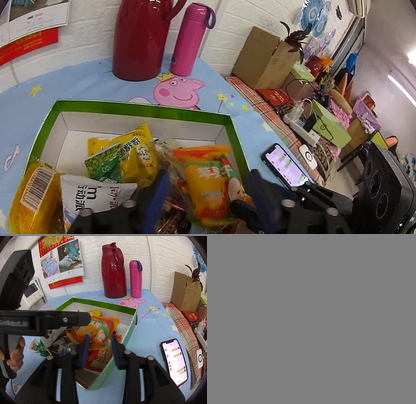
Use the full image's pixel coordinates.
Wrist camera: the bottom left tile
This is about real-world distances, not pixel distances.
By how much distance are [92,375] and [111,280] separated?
0.40 meters

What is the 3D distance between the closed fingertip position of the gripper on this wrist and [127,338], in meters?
0.07

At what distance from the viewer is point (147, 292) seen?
1.410 feet

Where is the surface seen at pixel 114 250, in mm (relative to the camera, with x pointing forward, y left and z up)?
(280, -71, 324)

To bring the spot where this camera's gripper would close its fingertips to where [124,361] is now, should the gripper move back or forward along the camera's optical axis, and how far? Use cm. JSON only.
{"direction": "back", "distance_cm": 6.3}

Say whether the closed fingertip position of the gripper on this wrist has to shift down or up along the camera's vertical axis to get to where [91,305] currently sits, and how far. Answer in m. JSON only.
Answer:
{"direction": "up", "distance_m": 0.080}

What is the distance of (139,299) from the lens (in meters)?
0.37

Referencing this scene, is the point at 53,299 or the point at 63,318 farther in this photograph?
the point at 53,299

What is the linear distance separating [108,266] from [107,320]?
1.035 feet

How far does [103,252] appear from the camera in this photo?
0.32 meters

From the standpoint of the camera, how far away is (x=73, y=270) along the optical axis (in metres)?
0.47

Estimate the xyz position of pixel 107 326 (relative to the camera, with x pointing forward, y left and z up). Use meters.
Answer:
(0.148, -0.014, -0.018)

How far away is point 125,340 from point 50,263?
0.71m

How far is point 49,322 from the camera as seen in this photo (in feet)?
0.20

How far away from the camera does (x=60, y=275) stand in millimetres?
496

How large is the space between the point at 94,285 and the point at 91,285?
2.0cm

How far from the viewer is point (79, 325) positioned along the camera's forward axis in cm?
10.0

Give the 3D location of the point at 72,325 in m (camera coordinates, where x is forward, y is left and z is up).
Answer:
(0.094, 0.033, -0.010)

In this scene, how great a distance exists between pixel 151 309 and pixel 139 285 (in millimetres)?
145

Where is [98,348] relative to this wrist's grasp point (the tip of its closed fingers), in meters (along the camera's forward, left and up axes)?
(0.002, 0.004, -0.018)

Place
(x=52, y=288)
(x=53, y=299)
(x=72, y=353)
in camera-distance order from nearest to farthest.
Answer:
(x=72, y=353) < (x=52, y=288) < (x=53, y=299)

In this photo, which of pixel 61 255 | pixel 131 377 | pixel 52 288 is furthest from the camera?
pixel 52 288

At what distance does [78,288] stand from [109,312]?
1.380 ft

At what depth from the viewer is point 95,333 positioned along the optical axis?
136 mm

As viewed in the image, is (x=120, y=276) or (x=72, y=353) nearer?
(x=72, y=353)

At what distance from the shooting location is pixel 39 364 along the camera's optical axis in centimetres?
16.8

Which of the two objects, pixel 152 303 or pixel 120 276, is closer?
pixel 152 303
